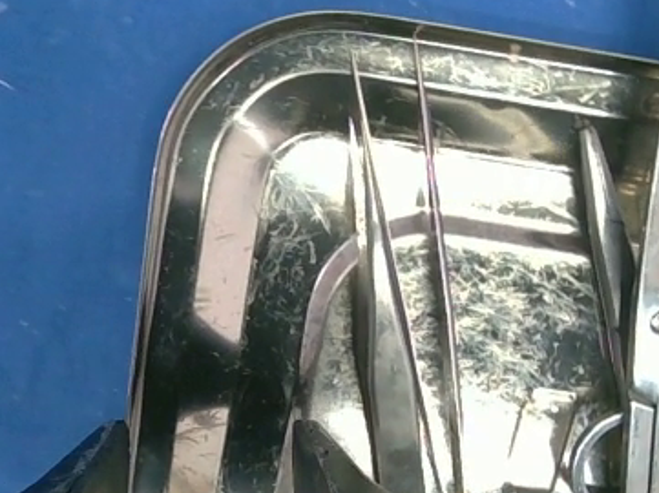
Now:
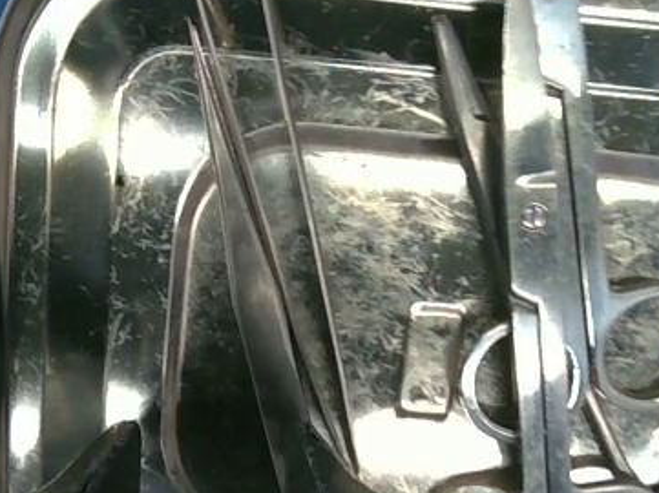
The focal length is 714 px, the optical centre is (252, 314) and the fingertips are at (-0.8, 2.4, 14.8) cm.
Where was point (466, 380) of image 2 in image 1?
[574, 462]
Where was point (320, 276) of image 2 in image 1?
[451, 359]
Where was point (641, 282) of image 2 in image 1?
out of view
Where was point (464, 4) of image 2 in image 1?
[612, 113]
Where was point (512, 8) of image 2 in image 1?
out of view
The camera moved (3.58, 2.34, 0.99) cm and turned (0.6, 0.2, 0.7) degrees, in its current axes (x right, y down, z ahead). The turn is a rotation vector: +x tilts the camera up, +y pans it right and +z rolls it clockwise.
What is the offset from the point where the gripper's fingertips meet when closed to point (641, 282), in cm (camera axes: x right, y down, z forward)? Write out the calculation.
In image 1: out of view, so can't triangulate
Depth ~ 14.9 cm
Right of the camera = (x - centre x) * depth / focal length = (641 - 252) * 14.9 / 714 = 8.1 cm
Down from the camera = (y - centre y) * depth / focal length = (282 - 314) * 14.9 / 714 = -0.7 cm
From the fingertips = (right, down, depth) - fingertips = (8.1, -0.7, 14.9) - (-0.8, 2.4, 14.8) = (8.9, -3.1, 0.1) cm
If I closed now, would that point be between the fingertips? no
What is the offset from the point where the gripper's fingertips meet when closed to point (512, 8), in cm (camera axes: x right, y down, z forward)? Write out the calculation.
In image 1: out of view, so can't triangulate
Depth ~ 13.0 cm
Right of the camera = (x - centre x) * depth / focal length = (512 - 252) * 13.0 / 714 = 4.7 cm
Down from the camera = (y - centre y) * depth / focal length = (8 - 314) * 13.0 / 714 = -5.6 cm
From the fingertips = (right, down, depth) - fingertips = (4.7, -5.6, 13.0) - (-0.8, 2.4, 14.8) = (5.5, -8.0, -1.8) cm
If I closed now, would that point be between the fingertips? no
